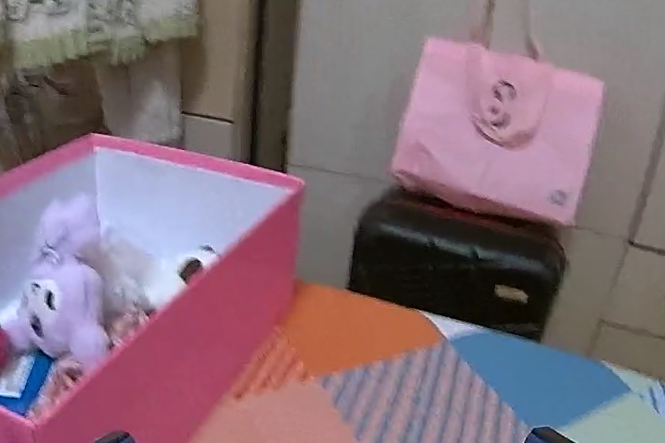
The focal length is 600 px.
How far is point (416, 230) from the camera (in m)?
0.947
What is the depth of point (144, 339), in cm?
27.0
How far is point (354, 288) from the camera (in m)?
1.016
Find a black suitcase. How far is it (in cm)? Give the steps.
Pixel: (454, 267)
Opposite edges: (354, 234), (560, 286)
Span in pixels = sqrt((560 - 354)^2 + (286 - 234)^2) = 212 px
Actual span ≈ 34.6 cm
Distance from the camera = focal length * actual span / span in pixels = 600 * 34.6 / 212 = 97.9 cm
